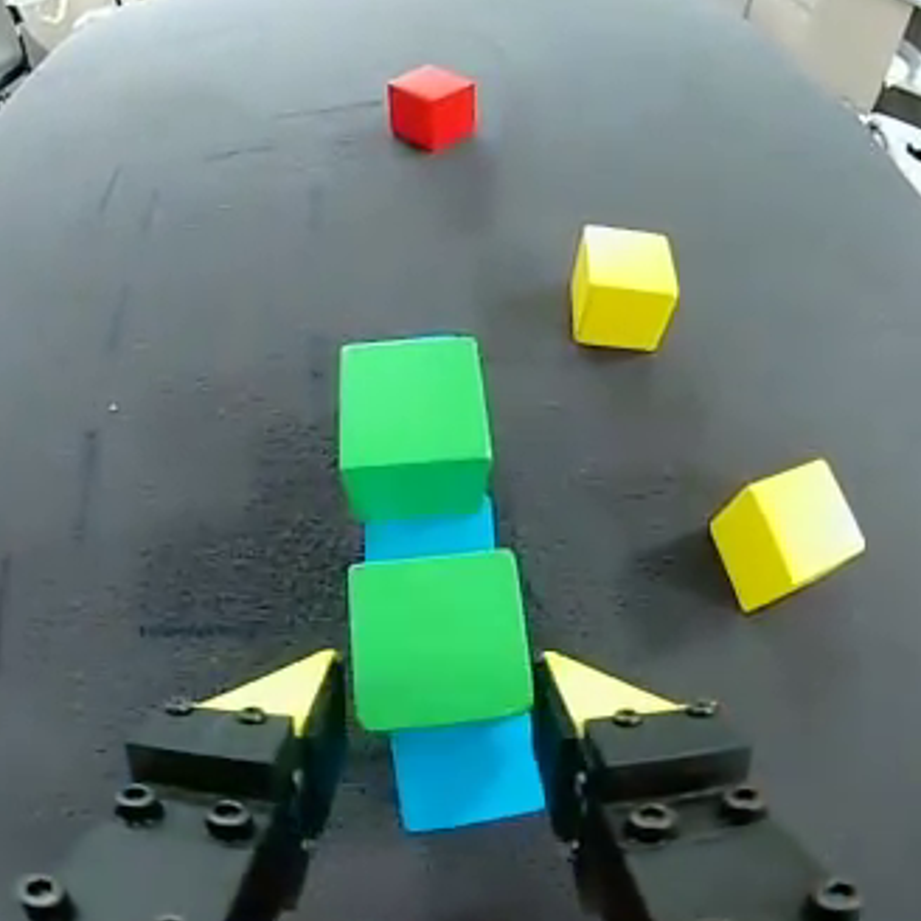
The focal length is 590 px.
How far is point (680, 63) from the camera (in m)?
0.334
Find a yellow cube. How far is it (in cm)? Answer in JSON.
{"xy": [787, 529], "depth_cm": 13.6}
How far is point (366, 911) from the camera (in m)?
0.115
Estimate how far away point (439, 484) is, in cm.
12.2
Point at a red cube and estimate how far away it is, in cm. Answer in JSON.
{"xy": [431, 99], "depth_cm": 23.7}
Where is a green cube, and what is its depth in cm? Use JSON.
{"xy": [439, 635], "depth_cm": 9.6}
